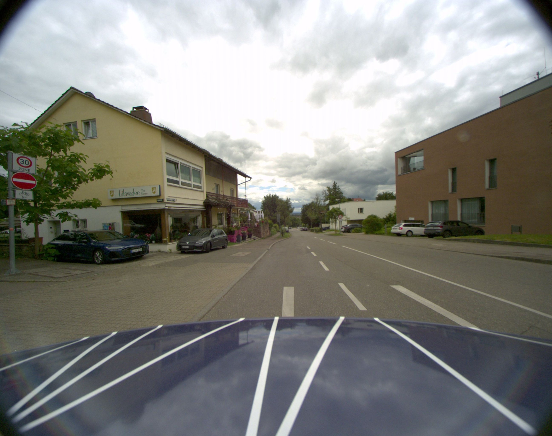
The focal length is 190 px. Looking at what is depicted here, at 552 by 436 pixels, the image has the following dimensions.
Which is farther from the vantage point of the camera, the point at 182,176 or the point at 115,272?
the point at 182,176

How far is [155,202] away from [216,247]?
4.42 m

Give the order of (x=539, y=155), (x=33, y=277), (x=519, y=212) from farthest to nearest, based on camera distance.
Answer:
(x=519, y=212), (x=539, y=155), (x=33, y=277)

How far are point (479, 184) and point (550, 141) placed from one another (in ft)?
15.7

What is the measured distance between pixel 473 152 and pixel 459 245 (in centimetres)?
1172

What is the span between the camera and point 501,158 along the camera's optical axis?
52.6 ft

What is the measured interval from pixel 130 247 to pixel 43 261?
3735 millimetres

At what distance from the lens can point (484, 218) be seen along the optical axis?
1765 cm

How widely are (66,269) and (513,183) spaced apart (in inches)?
1128

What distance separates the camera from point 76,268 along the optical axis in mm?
7849

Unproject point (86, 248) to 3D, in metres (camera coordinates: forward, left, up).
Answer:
(8.29, 8.14, -1.21)

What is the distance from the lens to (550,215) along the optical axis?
1364 centimetres

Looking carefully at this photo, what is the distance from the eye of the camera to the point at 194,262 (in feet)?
30.0

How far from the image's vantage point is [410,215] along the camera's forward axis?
83.1ft

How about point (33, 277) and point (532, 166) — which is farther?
point (532, 166)

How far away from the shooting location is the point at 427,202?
22.8 m

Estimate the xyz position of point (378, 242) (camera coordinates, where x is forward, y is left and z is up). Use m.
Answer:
(16.98, -8.85, -1.95)

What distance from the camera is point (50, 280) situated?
604 cm

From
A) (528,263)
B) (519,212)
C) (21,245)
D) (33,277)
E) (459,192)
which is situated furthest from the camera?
(459,192)

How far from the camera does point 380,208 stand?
49.4 metres

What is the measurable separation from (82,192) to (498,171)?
31.1 m

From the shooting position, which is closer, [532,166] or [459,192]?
[532,166]

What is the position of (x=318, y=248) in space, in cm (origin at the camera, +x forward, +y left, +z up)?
(1351, -292, -195)
